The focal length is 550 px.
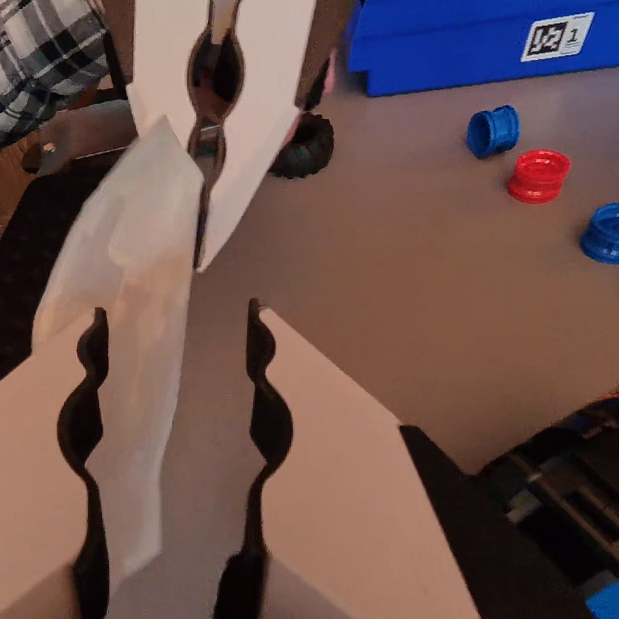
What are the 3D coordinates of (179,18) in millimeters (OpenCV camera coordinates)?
(-47, -98, 191)

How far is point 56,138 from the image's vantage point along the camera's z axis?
0.480 meters

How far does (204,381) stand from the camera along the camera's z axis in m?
0.311

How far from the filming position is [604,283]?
0.365 meters

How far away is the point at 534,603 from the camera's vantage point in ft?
0.232

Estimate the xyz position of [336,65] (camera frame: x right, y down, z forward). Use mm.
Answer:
(12, -223, 558)

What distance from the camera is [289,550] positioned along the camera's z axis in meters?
0.070

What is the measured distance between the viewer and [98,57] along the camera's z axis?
0.325 m

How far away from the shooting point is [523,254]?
0.382 m

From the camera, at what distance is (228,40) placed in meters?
0.202

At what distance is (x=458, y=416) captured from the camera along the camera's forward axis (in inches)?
11.84
